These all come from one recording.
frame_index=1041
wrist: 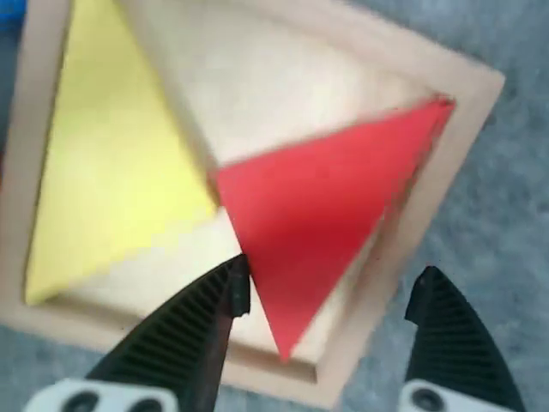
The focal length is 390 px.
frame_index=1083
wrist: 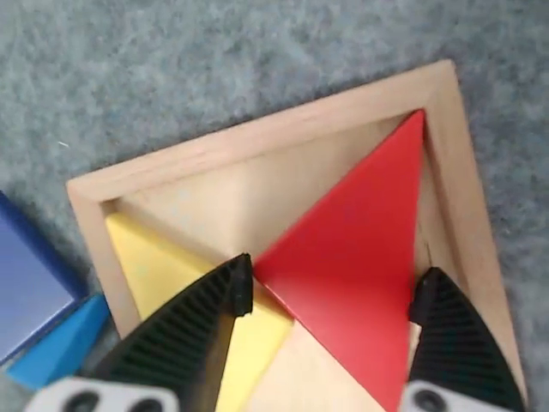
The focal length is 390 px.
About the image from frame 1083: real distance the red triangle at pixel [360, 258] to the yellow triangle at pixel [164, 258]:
0.063 metres.
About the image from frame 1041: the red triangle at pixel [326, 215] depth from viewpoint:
0.122 metres.
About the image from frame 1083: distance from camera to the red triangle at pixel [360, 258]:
0.113 metres.
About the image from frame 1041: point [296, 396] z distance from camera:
0.144 metres.
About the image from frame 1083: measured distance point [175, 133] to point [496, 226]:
0.102 metres.
